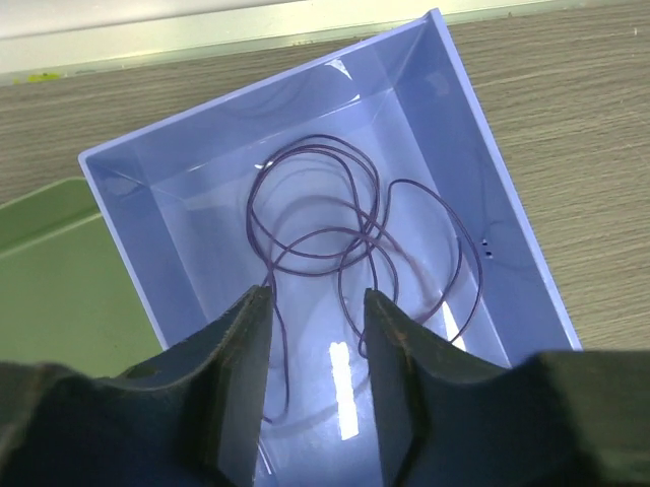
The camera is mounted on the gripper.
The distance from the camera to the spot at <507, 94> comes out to 24.8 centimeters.
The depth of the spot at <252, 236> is 23.6 centimeters.
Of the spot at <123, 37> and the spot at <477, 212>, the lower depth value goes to the spot at <477, 212>.
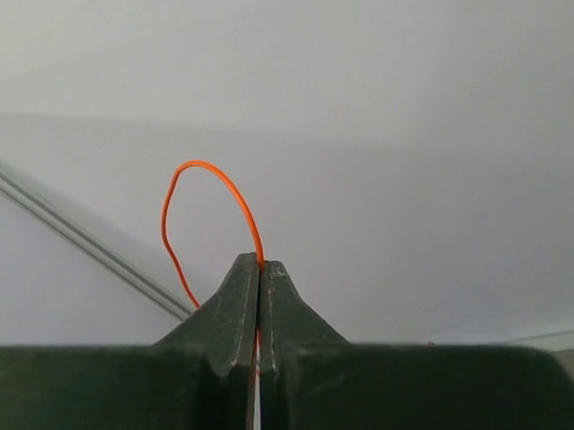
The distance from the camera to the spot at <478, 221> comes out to 60.0 centimeters.
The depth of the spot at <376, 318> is 82.4 centimeters.
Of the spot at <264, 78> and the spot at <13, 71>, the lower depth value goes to the spot at <264, 78>.
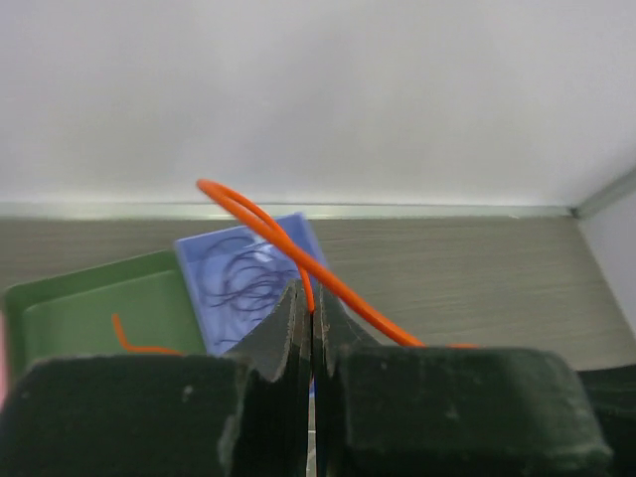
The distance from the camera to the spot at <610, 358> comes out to 64.3 centimeters.
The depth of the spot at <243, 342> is 8.7 centimeters.
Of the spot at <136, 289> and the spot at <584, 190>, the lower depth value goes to the spot at <136, 289>.
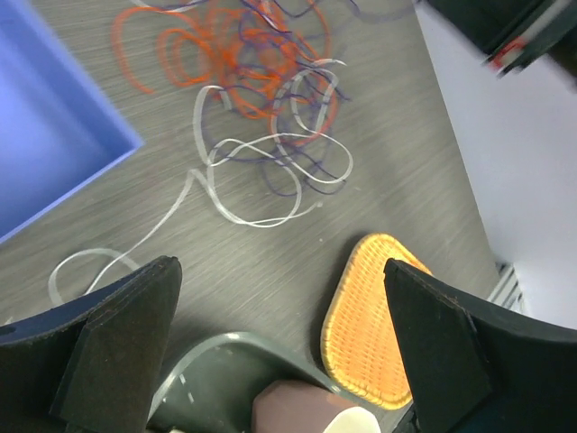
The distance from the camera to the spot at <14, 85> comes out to 26.3 centimeters.
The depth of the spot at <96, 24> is 30.1 centimeters.
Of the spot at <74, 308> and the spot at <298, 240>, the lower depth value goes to the spot at <74, 308>.
